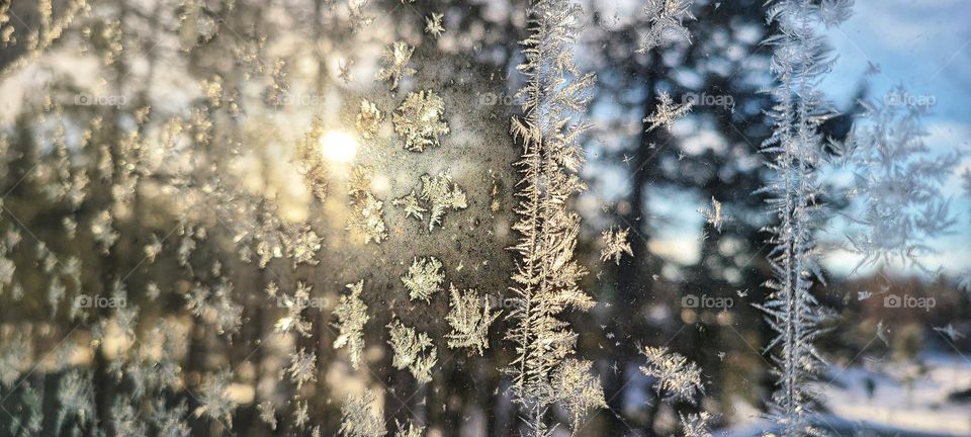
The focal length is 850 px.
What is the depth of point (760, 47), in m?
0.117
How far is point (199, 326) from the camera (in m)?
0.132
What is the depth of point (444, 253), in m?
0.129
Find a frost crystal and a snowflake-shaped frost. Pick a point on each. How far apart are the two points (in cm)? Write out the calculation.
Frost crystal: at (896, 184), depth ≈ 11.2 cm
Snowflake-shaped frost: at (351, 323), depth ≈ 13.0 cm
Offset across the image ≈ 7.8 cm
Depth offset = 13.0 − 11.2 = 1.8 cm
Straight-line distance = √(offset across the image² + depth offset²) = √(7.8² + 1.8²) = 8.0 cm
